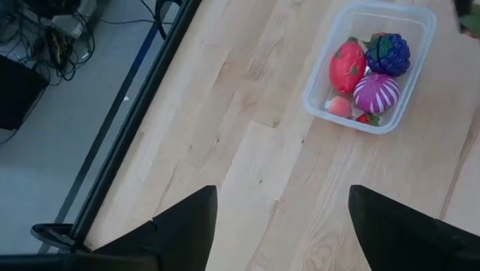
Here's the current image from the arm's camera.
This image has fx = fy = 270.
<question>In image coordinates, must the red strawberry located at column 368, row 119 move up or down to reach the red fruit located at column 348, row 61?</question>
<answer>up</answer>
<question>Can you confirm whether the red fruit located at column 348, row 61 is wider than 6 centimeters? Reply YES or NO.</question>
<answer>NO</answer>
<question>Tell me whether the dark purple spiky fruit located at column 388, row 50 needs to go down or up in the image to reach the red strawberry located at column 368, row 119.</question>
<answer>down</answer>
